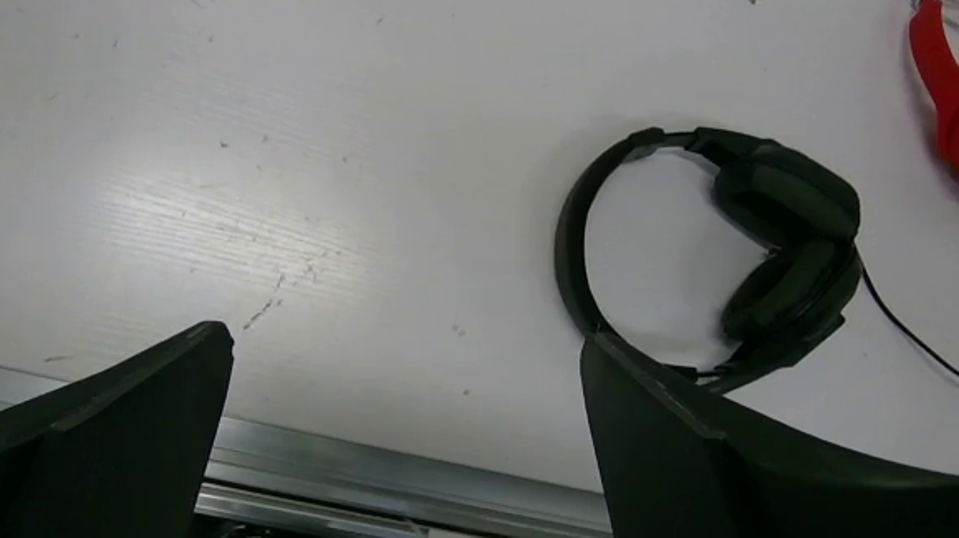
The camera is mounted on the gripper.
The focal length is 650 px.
Q1. A scanner reads this picture one horizontal line at a time, beginning with the top line. Which of the red headphones or the earcup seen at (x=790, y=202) does it reach first?
A1. the red headphones

Q2. A tight bounding box around the earcup must grow to also include the red headphones. Which side edge has to be pushed outward, the left or right one?
A2. right

Q3. Measuring sideways from the earcup, which edge of the frame, left or right, could a ruler reach in the shortest distance?
A3. right

Q4. Calling sorted(objects, key=lambda o: o.y) on pixel coordinates with y pointing down, which is last, the earcup or the red headphones?
A4. the earcup

Q5. To hold on to the red headphones for as long as possible while panning, which way should the camera go, right or left?
A5. right

